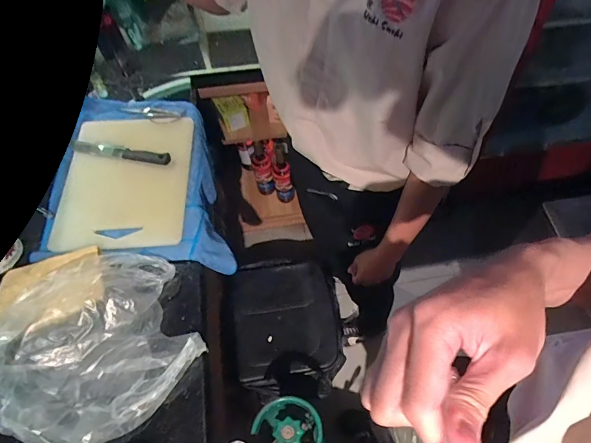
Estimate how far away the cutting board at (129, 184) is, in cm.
82.0
